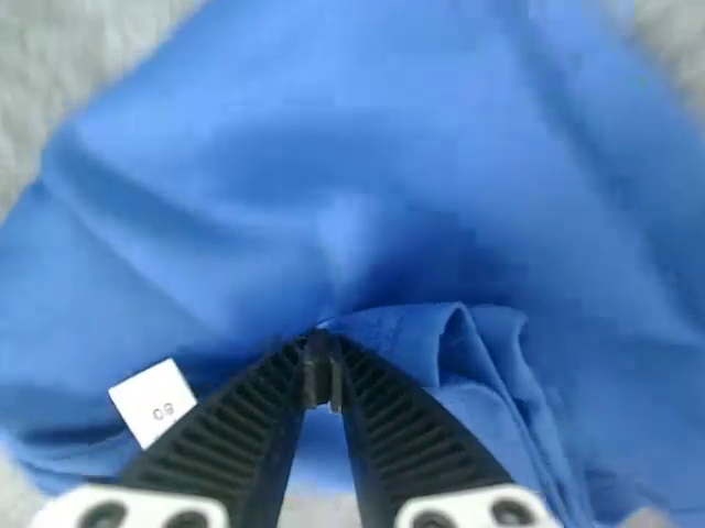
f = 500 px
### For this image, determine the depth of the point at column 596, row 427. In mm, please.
Around 148 mm.

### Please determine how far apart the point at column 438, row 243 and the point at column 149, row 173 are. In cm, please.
Around 6.8 cm.

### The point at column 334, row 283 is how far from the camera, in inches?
Around 5.0 in.

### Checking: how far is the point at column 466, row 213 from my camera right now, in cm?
Around 11.8 cm.

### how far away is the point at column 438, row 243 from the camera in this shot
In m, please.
Around 0.121 m.

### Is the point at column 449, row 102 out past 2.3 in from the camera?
Yep.

